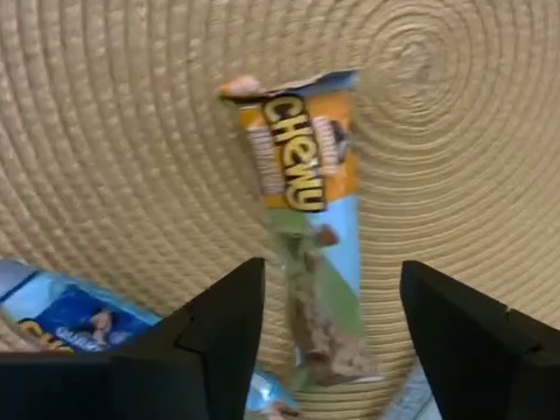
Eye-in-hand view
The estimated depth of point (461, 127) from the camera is 14cm.
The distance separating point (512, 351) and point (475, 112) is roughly 11cm.
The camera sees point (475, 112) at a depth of 14cm.
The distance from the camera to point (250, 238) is 14cm.
